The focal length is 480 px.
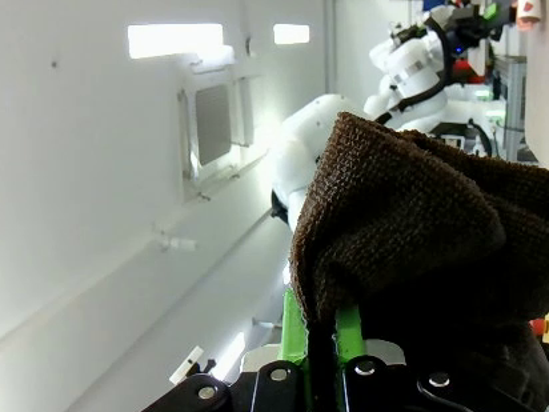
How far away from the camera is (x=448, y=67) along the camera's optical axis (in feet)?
3.39

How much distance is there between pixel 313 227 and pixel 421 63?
104.5cm

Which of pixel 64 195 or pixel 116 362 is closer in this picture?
pixel 64 195

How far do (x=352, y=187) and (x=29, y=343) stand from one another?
7.443 ft

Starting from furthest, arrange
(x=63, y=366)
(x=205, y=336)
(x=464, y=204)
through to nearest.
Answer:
(x=205, y=336) → (x=63, y=366) → (x=464, y=204)

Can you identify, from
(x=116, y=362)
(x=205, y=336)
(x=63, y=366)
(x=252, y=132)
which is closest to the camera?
(x=63, y=366)

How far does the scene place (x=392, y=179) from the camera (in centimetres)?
11.5

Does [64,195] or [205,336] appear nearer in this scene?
[64,195]

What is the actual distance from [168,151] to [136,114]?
0.38 m

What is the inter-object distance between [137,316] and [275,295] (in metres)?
1.89

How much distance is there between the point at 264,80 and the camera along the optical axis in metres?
4.06

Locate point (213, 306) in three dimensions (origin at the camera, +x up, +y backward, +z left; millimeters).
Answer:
(-722, -3447, 440)

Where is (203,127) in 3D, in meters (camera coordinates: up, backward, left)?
(0.531, -3.261, 0.489)

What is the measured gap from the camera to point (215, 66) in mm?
3341

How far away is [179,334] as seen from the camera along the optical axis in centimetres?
305.6

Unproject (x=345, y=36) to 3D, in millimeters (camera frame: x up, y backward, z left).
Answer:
(1995, -5461, -833)

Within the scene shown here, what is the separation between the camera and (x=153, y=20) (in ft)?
8.79

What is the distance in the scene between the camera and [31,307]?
200.5 cm

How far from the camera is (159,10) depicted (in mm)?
2702

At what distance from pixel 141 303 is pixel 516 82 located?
2332 millimetres

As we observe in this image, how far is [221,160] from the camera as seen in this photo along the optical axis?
3.53 metres

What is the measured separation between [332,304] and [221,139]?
11.337 feet
